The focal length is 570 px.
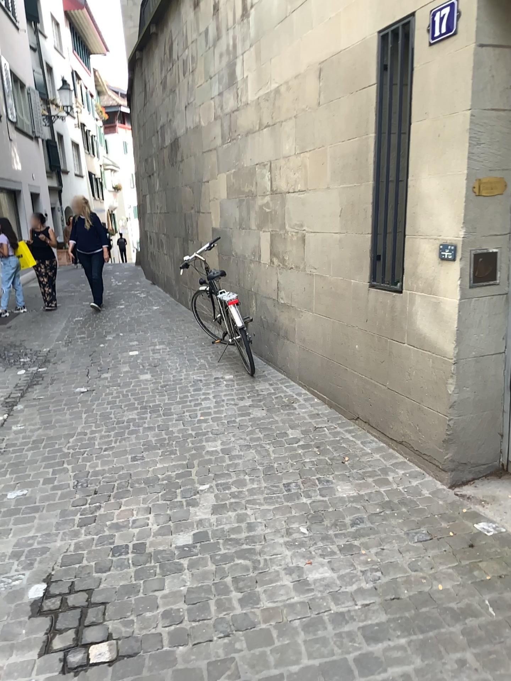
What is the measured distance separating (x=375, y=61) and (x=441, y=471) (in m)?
2.31

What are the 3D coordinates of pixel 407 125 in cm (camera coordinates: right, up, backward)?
(84, 115, -312)

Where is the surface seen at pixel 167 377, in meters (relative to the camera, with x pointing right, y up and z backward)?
(-0.76, -0.39, -4.95)

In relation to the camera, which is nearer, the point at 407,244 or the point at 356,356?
the point at 407,244

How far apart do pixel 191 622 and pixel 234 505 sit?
0.80 meters

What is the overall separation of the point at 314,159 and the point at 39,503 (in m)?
2.79

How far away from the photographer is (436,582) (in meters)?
2.19

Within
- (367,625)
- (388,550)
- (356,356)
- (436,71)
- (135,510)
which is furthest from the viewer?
(356,356)

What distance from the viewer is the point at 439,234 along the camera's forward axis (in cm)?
281

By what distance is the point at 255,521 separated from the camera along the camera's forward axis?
2.71m

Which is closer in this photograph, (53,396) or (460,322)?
(460,322)

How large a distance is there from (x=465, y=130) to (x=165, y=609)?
8.00ft

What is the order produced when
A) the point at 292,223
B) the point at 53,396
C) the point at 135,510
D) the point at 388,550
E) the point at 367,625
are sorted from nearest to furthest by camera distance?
the point at 367,625
the point at 388,550
the point at 135,510
the point at 292,223
the point at 53,396

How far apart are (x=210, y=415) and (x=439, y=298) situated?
6.20 feet

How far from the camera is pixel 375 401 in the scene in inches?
139

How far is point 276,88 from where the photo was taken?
14.8 ft

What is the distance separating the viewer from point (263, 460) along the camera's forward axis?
131 inches

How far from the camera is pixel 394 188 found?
3.37 metres

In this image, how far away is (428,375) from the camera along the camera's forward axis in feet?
9.86

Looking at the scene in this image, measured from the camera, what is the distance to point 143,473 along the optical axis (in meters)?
3.28

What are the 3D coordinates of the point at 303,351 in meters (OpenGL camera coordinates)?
(0.38, -0.14, -4.43)

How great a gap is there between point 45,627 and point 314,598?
3.35 feet

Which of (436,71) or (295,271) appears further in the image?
(295,271)
